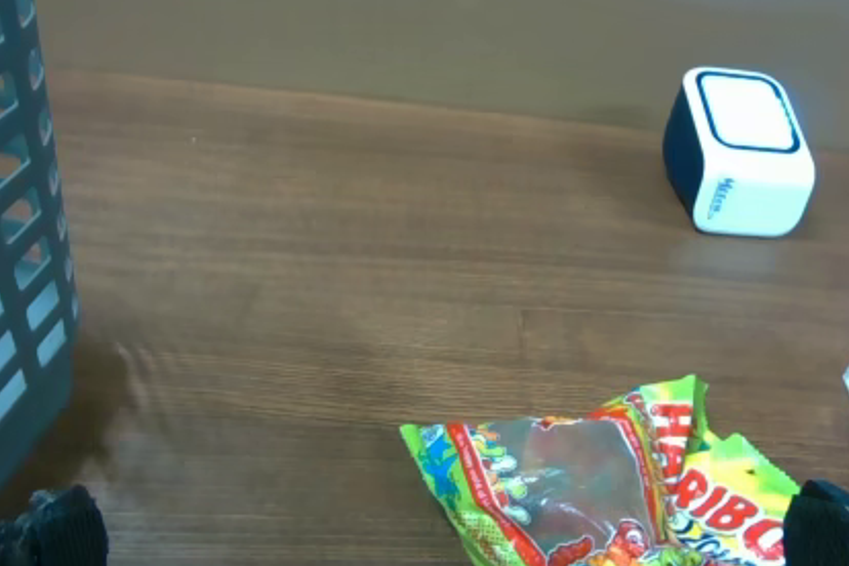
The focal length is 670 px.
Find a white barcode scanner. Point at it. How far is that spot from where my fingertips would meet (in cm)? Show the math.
Where the fingertips would meet: at (443, 522), depth: about 9.5 cm
White barcode scanner: at (741, 171), depth: about 48.1 cm
Forward = object depth - fingertip depth = 48.1 - 9.5 = 38.6 cm
Right of the fingertips: about 21.2 cm
Down from the fingertips: about -11.8 cm
Distance = sqrt(forward^2 + right^2 + down^2) = sqrt(38.6^2 + 21.2^2 + (-11.8)^2) = 45.6 cm
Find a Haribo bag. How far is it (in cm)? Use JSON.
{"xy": [614, 509], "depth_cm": 26.7}
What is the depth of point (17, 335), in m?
0.259
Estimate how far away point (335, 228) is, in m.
0.460
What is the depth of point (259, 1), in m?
0.566
